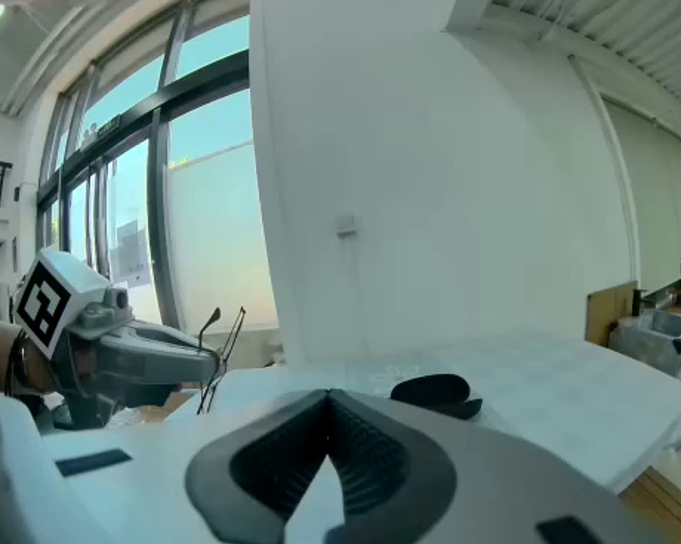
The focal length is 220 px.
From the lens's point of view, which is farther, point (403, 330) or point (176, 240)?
point (176, 240)

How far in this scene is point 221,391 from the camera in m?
0.581

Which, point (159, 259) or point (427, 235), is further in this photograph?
point (159, 259)

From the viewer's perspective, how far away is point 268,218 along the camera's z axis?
973 millimetres

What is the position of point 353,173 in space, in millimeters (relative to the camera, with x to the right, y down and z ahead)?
(57, -440, 957)

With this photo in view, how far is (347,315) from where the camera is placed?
3.203 ft

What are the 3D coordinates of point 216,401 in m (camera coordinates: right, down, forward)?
(-0.344, 0.360, 0.518)

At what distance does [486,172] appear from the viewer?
915mm

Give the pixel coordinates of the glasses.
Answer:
(212, 318)

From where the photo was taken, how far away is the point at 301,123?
3.164 feet

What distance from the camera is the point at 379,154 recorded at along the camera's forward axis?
947 mm

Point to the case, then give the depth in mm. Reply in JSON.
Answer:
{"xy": [434, 391], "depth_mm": 423}

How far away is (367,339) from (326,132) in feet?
3.209

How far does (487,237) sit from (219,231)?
1524mm

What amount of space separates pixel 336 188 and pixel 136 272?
1.659 m

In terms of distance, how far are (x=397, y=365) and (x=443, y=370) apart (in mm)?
136

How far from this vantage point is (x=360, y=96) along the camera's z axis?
37.09 inches

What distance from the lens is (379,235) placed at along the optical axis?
0.958 meters

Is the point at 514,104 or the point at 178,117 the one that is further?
the point at 178,117
